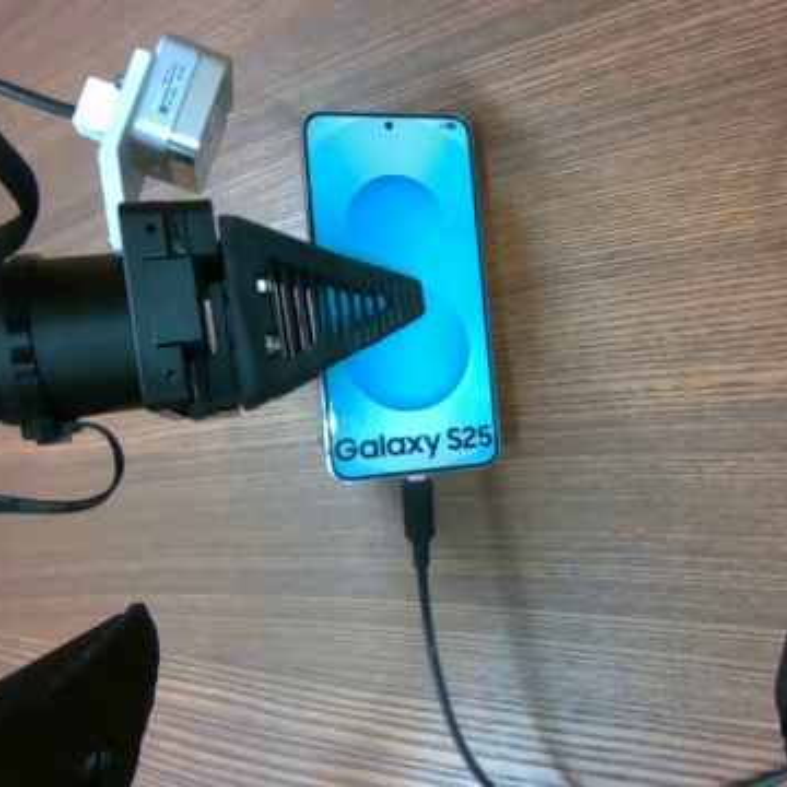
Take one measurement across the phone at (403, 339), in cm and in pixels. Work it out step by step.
True size ≈ 14.4 cm
Opposite edges: (383, 113), (415, 473)
Apparent size = √((415 − 383)² + (473 − 113)²) = 361 px
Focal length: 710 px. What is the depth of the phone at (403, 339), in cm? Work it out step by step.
Distance from the camera = focal length × true size / apparent size = 710 × 14.4 / 361 = 28.3 cm
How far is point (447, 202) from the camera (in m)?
0.286
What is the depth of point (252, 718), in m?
0.384
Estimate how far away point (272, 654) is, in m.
0.374
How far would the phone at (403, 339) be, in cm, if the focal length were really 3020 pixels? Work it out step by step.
Distance from the camera = focal length × true size / apparent size = 3020 × 14.4 / 361 = 120.5 cm
